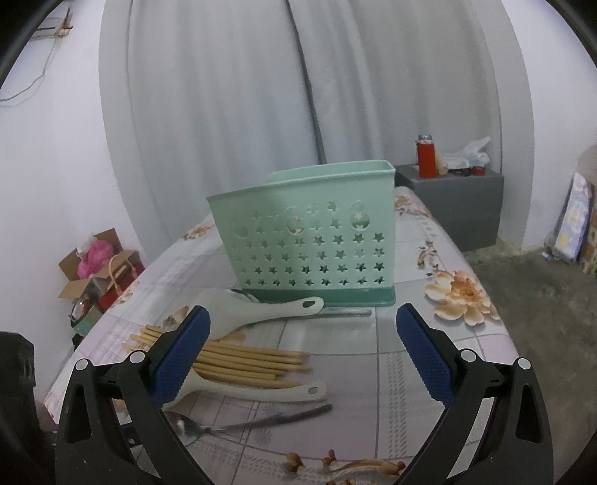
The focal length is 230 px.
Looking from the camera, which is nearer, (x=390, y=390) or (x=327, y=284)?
(x=390, y=390)

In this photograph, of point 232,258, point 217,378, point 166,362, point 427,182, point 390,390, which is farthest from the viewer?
point 427,182

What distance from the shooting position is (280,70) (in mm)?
769

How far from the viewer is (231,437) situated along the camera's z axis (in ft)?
0.39

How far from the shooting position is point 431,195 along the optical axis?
2.597 feet

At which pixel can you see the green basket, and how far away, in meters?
(317, 239), 0.184 meters

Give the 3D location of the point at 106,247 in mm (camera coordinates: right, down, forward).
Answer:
(-1118, -9, 985)

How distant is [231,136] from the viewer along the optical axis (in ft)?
3.01

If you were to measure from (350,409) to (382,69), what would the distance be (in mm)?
1232

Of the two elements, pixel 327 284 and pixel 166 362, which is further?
pixel 327 284

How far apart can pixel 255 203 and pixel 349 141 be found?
835mm

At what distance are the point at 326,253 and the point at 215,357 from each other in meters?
0.14

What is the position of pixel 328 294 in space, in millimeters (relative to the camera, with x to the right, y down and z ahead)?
(25, 41, 206)

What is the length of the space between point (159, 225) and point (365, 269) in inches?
53.85

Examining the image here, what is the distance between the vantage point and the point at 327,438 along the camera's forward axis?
0.11 m

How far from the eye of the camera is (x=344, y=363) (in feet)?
0.54

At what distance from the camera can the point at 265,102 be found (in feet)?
2.76

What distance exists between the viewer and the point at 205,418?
5.18 inches
